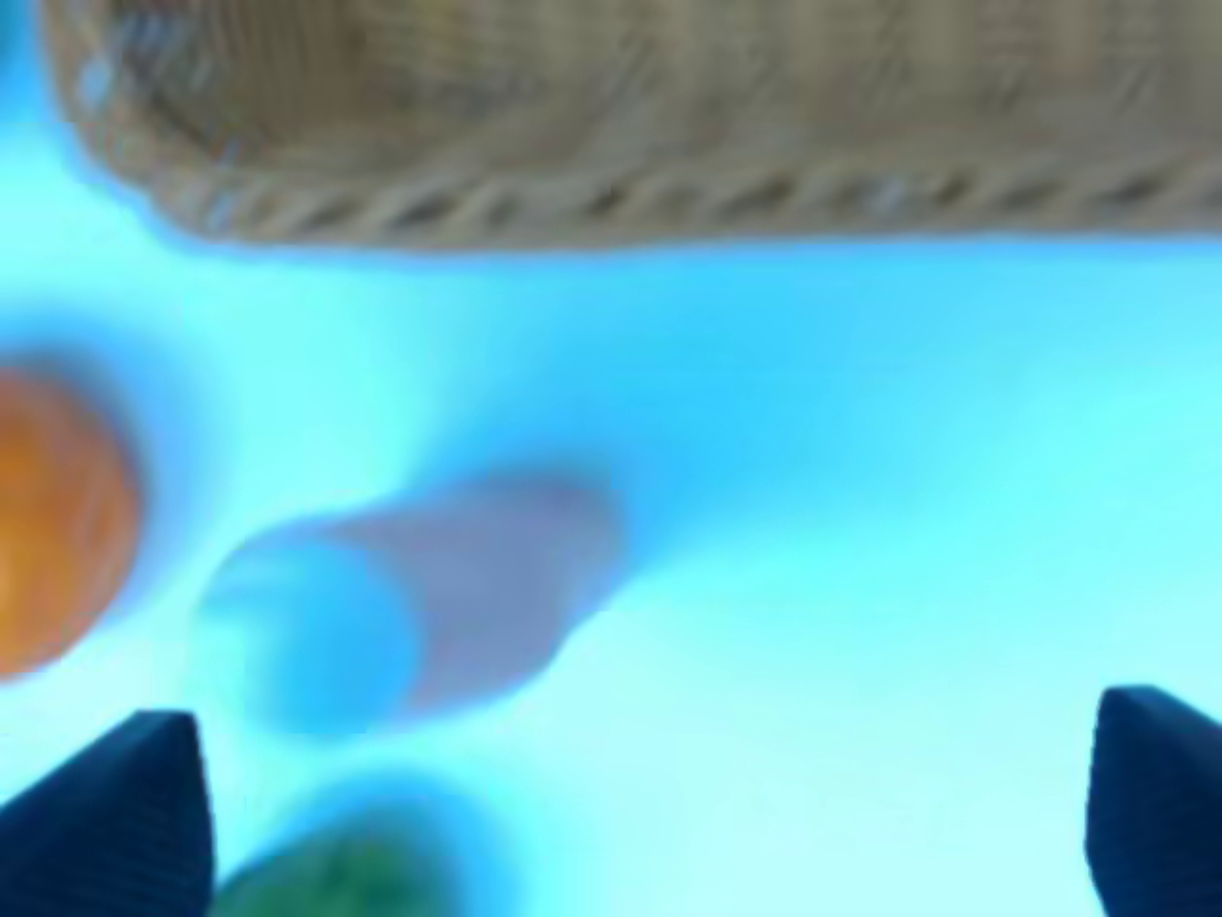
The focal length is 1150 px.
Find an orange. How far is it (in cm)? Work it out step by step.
Location: (69, 501)
Edge pixels: (70, 394), (70, 648)
Apparent size = 648 - 394 = 254 px
True size: about 5.6 cm
Distance from the camera = focal length * true size / apparent size = 1150 * 5.6 / 254 = 25.4 cm
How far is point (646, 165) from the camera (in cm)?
18.6
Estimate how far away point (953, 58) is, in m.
0.22
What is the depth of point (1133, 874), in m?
0.11
